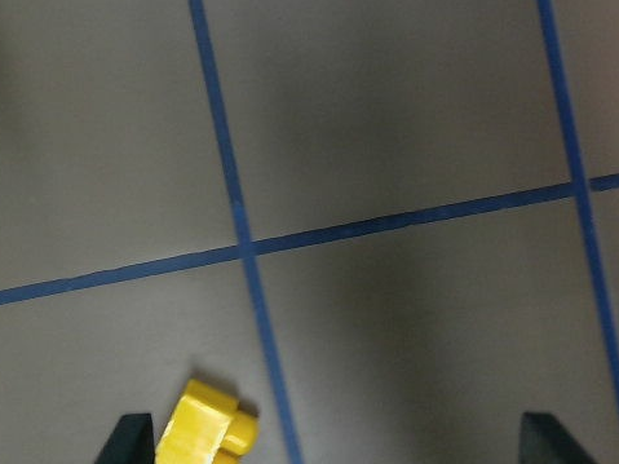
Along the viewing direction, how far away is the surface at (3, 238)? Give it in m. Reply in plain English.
Seen from the camera, the surface at (3, 238) lies at a depth of 0.422m.

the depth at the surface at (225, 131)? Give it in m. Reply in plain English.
Seen from the camera, the surface at (225, 131) lies at a depth of 0.419m.

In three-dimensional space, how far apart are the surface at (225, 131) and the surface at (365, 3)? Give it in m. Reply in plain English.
The estimated distance from the surface at (365, 3) to the surface at (225, 131) is 0.132m.

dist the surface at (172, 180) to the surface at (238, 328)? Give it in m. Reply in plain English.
The actual distance between the surface at (172, 180) and the surface at (238, 328) is close to 0.116m.

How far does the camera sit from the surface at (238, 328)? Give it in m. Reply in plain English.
The surface at (238, 328) has a depth from the camera of 0.431m.

